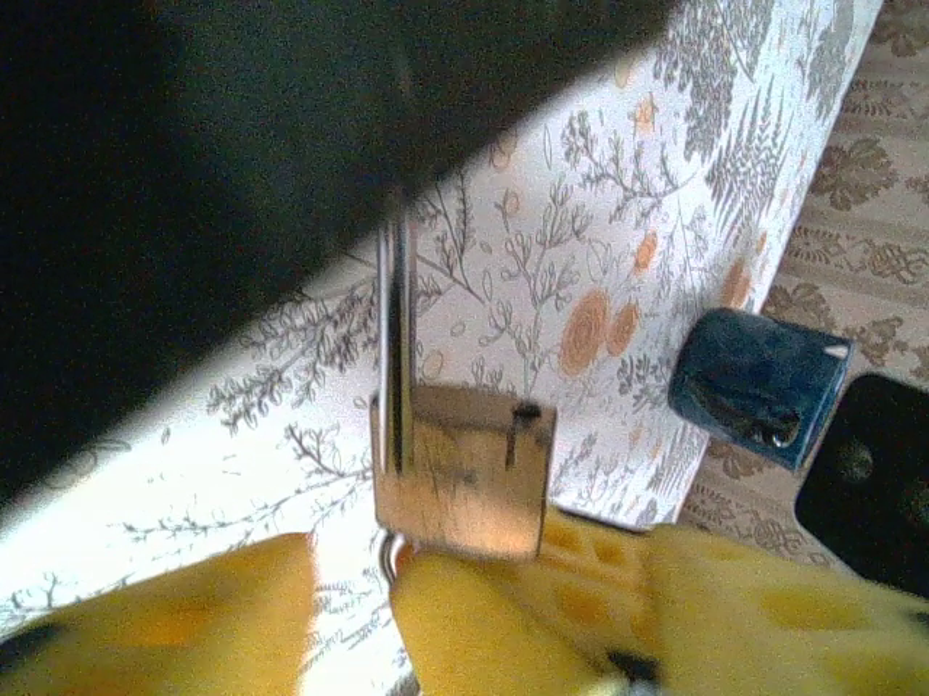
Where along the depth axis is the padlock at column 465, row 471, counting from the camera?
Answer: 0.089 m
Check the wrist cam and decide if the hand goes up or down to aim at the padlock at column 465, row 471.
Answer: Up
